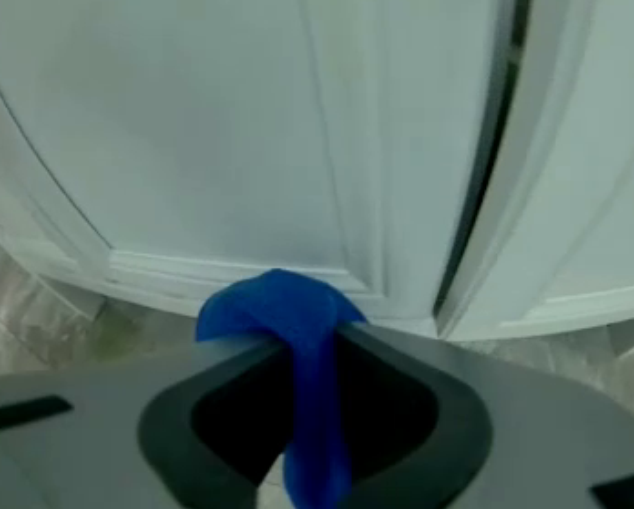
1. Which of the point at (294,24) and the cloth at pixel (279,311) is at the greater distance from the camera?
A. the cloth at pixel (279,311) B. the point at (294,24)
A
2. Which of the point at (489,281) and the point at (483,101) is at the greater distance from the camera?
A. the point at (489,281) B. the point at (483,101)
A
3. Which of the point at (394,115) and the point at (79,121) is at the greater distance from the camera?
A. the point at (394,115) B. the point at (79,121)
B
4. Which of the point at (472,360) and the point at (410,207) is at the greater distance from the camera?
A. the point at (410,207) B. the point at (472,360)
A
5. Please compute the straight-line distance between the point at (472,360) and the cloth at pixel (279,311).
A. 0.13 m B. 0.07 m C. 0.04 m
B
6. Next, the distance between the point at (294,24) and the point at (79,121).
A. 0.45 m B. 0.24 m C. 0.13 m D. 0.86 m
C
